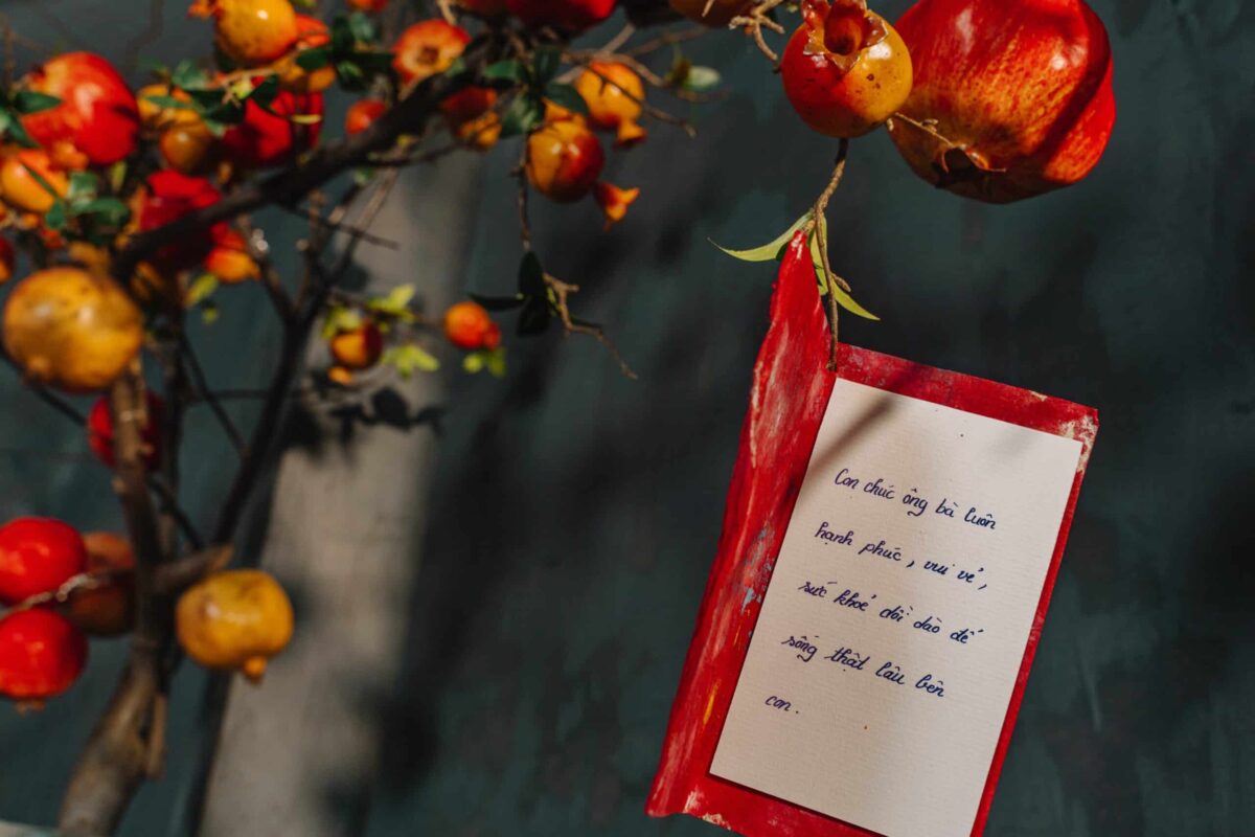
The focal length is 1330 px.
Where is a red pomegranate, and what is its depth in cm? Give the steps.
Pixel: (84, 112)
Edge pixels: (50, 59), (115, 162)
Span in the image = sqrt((115 - 50)**2 + (162 - 59)**2) = 122 px
Physical span ~ 6.1 cm
Distance = focal length * physical span / span in the image = 1330 * 6.1 / 122 = 66.5 cm
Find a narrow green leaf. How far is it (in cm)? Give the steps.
Pixel: (768, 247)
Edge pixels: (733, 257), (809, 219)
Span in the image = sqrt((809 - 733)**2 + (257 - 219)**2) = 85 px
Physical span ~ 2.9 cm
Distance = focal length * physical span / span in the image = 1330 * 2.9 / 85 = 45.4 cm
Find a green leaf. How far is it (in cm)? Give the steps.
Pixel: (834, 287)
Edge pixels: (809, 236), (866, 319)
Span in the image = sqrt((866 - 809)**2 + (319 - 236)**2) = 101 px
Physical span ~ 3.5 cm
Distance = focal length * physical span / span in the image = 1330 * 3.5 / 101 = 46.1 cm
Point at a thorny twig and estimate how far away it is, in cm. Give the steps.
Pixel: (822, 241)
Edge pixels: (829, 369), (842, 138)
Span in the image = sqrt((842 - 829)**2 + (369 - 138)**2) = 231 px
Physical span ~ 7.6 cm
Distance = focal length * physical span / span in the image = 1330 * 7.6 / 231 = 43.8 cm
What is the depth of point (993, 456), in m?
0.482
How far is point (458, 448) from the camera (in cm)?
90.6
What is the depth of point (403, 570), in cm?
89.3
